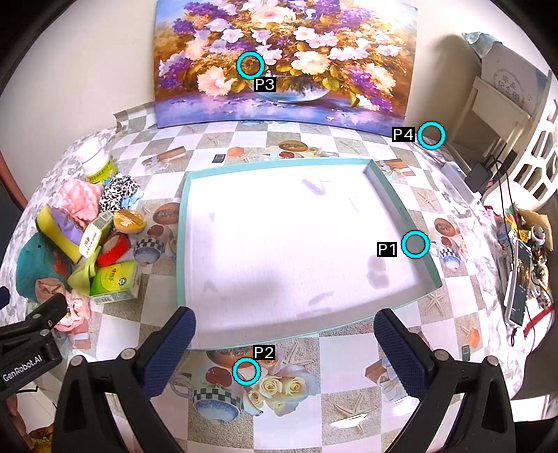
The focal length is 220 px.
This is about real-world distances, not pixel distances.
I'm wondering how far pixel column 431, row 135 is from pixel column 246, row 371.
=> 0.758 m
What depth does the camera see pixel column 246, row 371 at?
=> 0.182 m
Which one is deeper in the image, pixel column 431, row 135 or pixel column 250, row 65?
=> pixel column 431, row 135
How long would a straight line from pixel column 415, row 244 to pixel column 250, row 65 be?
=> 0.452 m
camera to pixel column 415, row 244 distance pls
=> 0.251 m
